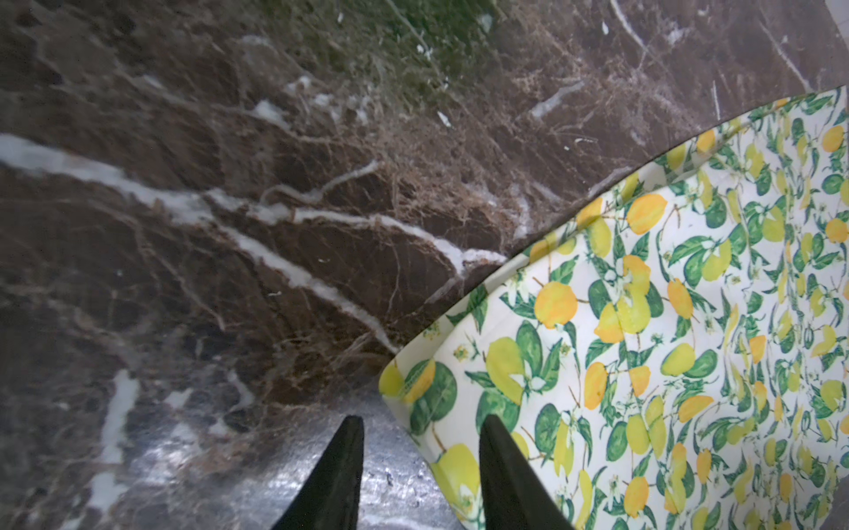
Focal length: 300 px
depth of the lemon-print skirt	0.17m.
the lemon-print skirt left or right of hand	Right.
